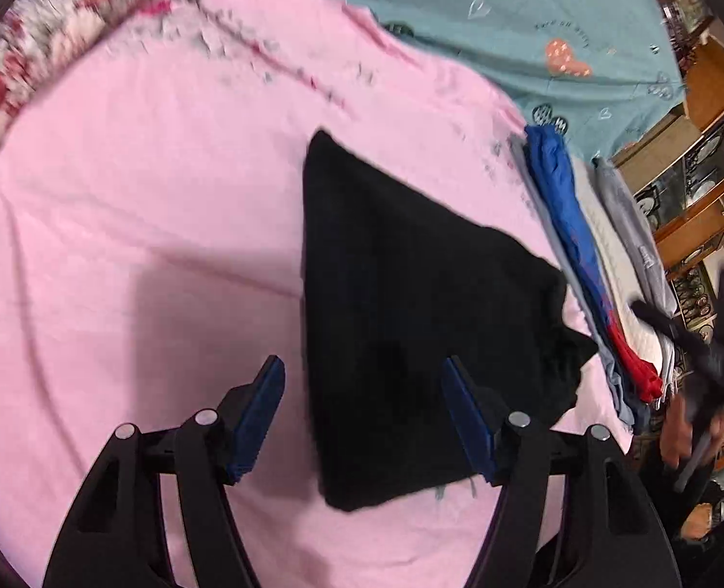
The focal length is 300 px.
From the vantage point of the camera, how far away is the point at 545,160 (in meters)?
0.448

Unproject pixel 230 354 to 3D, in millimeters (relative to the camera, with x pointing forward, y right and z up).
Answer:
(142, -68, -32)

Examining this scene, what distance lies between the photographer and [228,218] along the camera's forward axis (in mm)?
171

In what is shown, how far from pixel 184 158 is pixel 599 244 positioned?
80.3 centimetres

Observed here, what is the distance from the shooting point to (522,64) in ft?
1.480

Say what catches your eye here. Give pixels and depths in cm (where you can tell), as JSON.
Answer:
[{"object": "black pants", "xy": [410, 315]}, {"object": "pink sheet", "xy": [144, 218], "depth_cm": 14.0}]

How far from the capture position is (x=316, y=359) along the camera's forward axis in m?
0.155

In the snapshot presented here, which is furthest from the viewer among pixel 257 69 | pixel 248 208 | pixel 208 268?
pixel 257 69

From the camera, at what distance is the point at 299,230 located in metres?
0.194

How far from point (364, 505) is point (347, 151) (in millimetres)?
253

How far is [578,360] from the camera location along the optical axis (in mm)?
227

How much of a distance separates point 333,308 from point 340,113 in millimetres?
220

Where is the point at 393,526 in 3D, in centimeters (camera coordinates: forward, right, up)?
(13.4, 1.9, -13.6)

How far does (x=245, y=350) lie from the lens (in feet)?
0.482

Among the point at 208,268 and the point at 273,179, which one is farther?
the point at 273,179

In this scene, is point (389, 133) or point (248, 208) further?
point (389, 133)

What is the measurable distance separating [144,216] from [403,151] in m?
0.261

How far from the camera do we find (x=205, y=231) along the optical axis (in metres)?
0.160
